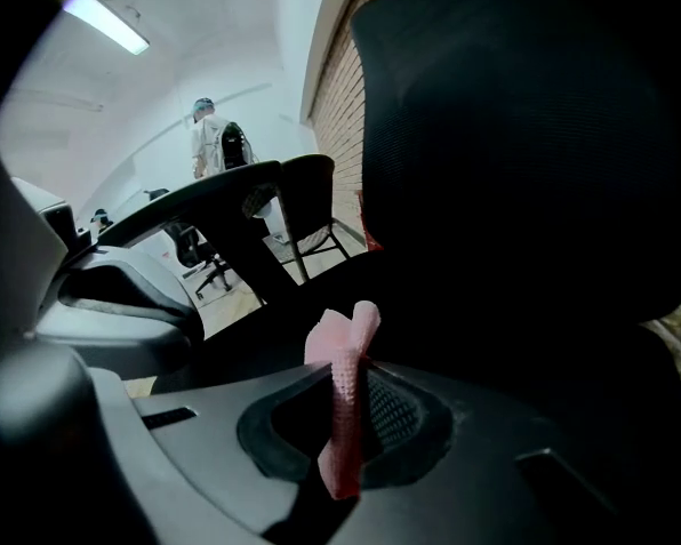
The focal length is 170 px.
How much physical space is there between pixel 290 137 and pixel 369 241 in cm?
217.3

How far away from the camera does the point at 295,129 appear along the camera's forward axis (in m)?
1.88

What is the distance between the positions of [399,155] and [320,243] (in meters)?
0.55

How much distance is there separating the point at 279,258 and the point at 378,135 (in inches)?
23.05

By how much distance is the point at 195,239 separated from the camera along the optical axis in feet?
4.21

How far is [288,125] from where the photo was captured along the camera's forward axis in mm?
1843

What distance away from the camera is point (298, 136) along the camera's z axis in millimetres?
1934

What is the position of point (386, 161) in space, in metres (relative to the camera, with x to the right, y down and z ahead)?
(0.064, -0.158, 0.216)

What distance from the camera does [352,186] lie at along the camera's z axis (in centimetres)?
132.0

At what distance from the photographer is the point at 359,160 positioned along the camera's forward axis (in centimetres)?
100.0

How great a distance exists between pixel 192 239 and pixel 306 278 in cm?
134.7

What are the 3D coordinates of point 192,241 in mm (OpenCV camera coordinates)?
(-1303, -267, 1261)

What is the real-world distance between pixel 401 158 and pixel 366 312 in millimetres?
209

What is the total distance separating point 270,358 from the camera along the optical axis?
6.75 inches

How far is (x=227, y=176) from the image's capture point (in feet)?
0.56

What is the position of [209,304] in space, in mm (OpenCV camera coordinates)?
(-1222, 297, 1401)

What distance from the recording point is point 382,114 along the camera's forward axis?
18.9 cm
